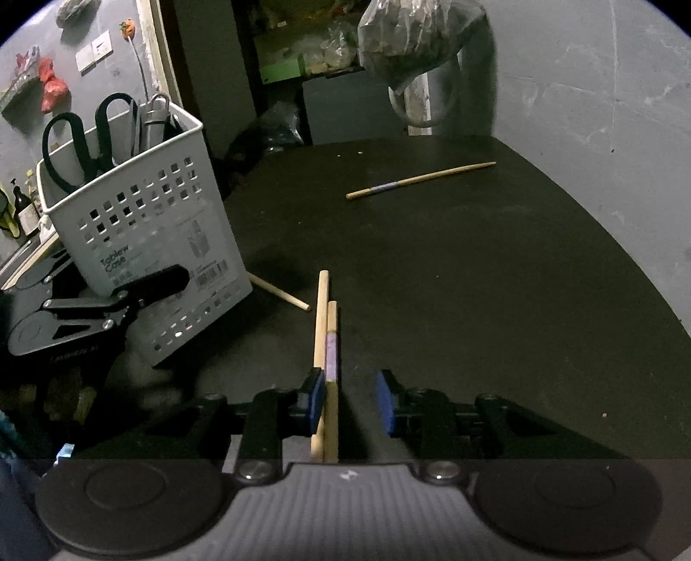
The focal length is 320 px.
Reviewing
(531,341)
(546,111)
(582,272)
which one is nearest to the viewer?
(531,341)

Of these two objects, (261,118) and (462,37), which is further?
(261,118)

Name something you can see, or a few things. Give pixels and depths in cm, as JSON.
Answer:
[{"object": "filled plastic bag", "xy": [410, 39], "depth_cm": 41.1}, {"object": "black table", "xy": [475, 281], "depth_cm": 23.9}]

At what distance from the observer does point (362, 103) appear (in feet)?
3.427

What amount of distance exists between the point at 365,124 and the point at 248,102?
107.0cm

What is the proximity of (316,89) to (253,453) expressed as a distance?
49.64 inches

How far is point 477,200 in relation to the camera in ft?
1.100

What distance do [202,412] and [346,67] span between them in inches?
84.51

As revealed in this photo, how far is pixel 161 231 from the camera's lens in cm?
17.9

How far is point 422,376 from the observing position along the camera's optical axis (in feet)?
0.606

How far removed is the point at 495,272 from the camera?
0.242m

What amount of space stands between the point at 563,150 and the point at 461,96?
1.477 feet

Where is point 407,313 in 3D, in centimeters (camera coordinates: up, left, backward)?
(-0.9, -4.0, -22.5)

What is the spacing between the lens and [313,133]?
1.135 meters

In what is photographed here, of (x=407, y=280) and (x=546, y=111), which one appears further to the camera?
(x=546, y=111)

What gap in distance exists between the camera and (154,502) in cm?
3.8

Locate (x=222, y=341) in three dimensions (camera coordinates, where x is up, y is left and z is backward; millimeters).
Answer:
(-30, 96, -225)

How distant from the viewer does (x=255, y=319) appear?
0.239 m
